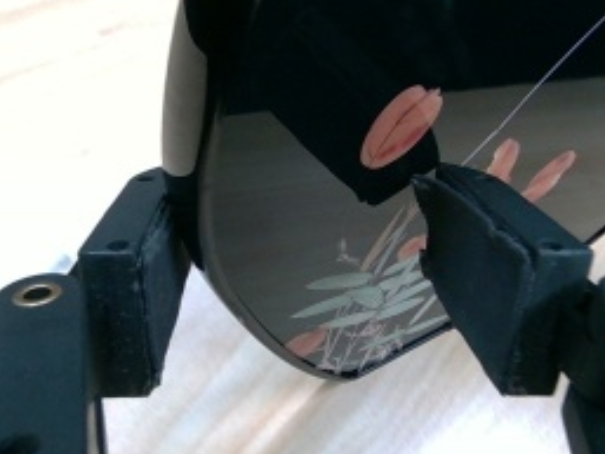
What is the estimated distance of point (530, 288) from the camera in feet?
0.253

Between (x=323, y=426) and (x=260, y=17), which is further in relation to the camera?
(x=323, y=426)

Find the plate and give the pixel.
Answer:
(483, 50)

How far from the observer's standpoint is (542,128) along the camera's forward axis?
107 mm

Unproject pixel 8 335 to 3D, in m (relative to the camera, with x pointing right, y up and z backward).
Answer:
(-0.037, -0.014, -0.063)

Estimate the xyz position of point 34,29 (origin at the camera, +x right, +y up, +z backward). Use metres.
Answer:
(-0.138, 0.102, -0.252)

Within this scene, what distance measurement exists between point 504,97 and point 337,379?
0.117 m

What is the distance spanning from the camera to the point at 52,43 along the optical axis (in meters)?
0.249

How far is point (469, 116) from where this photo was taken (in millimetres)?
94

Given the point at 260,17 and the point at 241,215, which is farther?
the point at 241,215

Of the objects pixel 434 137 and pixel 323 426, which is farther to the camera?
pixel 323 426

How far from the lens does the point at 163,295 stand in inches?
3.33

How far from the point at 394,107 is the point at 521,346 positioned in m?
0.042

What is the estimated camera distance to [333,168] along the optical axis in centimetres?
8.6

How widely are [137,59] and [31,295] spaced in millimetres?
210

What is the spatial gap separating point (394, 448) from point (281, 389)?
0.141 feet

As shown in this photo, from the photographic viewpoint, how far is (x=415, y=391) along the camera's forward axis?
7.48 inches

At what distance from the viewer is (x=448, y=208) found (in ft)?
0.315
